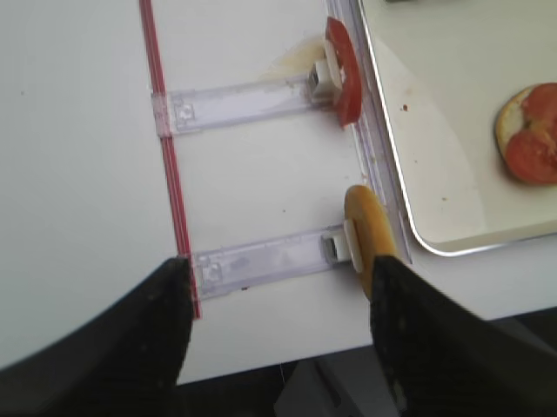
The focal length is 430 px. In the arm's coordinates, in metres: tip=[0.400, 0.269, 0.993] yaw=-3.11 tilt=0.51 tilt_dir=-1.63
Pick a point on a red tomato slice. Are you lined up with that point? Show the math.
Red tomato slice: pixel (531, 158)
Going straight down, the gripper lands at: (265, 260)
Error right in the image ≈ 0.217 m
Error up in the image ≈ 0.081 m
Image right, in the arm's axes = (cos(yaw), sin(yaw)) = (cos(-3.11), sin(-3.11)) = (-1.000, -0.032)
Image up, in the arm's axes = (-sin(yaw), cos(yaw)) = (0.032, -1.000)
Move = error right · image right + error up · image up = 0.217 · (-1.000, -0.032) + 0.081 · (0.032, -1.000) = (-0.214, -0.088) m
New position = tip + move = (0.400, 0.269) + (-0.214, -0.088) = (0.186, 0.181) m
Distance to move = √((-0.214)² + (-0.088)²) = 0.231 m
Lined up (within 0.02 m)? 0.231 ≥ 0.02, so no
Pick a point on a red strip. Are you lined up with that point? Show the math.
Red strip: pixel (150, 34)
Going straight down, the gripper lands at: (265, 260)
Error right in the image ≈ -0.100 m
Error up in the image ≈ 0.198 m
Image right, in the arm's axes = (cos(yaw), sin(yaw)) = (cos(-3.11), sin(-3.11)) = (-1.000, -0.032)
Image up, in the arm's axes = (-sin(yaw), cos(yaw)) = (0.032, -1.000)
Move = error right · image right + error up · image up = -0.100 · (-1.000, -0.032) + 0.198 · (0.032, -1.000) = (0.106, -0.195) m
New position = tip + move = (0.400, 0.269) + (0.106, -0.195) = (0.506, 0.074) m
Distance to move = √(0.106² + (-0.195)²) = 0.222 m
Lined up (within 0.02 m)? 0.222 ≥ 0.02, so no
